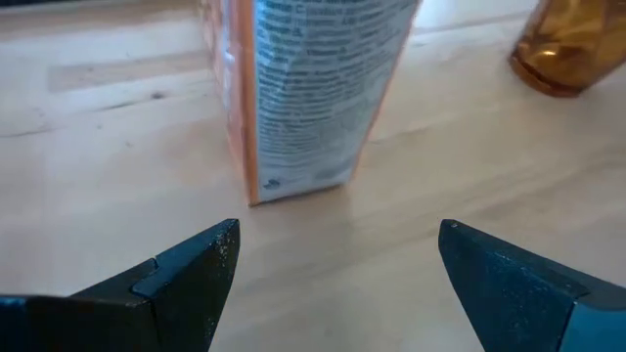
1. Would the gripper still be short of the amber cup after advancing 0.1 metres in the direction it points? Return a boolean.
True
2. Work out whether, in its camera frame, the gripper shifts up or down to point straight at the amber cup.
Up
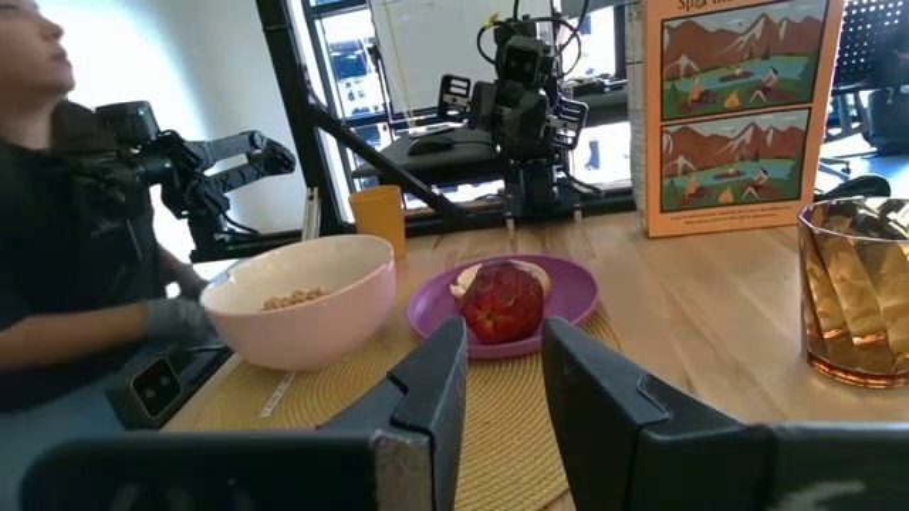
3. Would the gripper still be short of the apple located at (503, 298) after advancing 0.5 metres in the direction it points? Return a boolean.
False
4. Work out whether, in its camera frame, the gripper shifts up or down to point straight at the bowl located at (294, 338).
Down
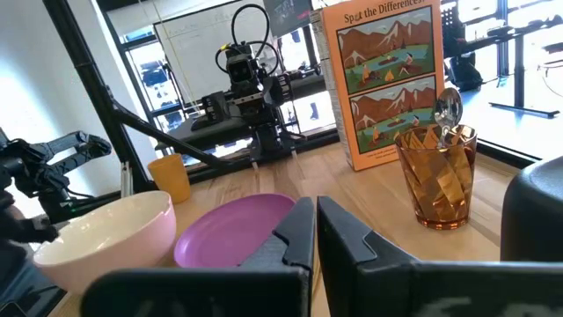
5. Would the gripper still be short of the amber cup located at (438, 166) after advancing 0.4 metres in the direction it points? Return a boolean.
False
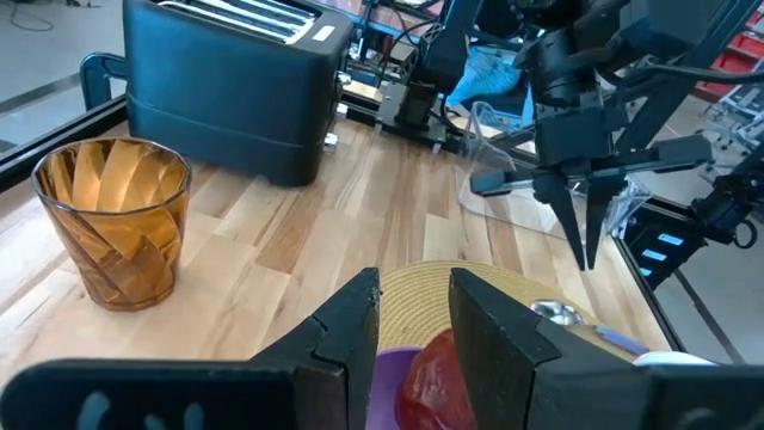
6. Would the gripper still be short of the amber cup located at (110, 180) after advancing 0.3 metres in the direction it points? Return a boolean.
False
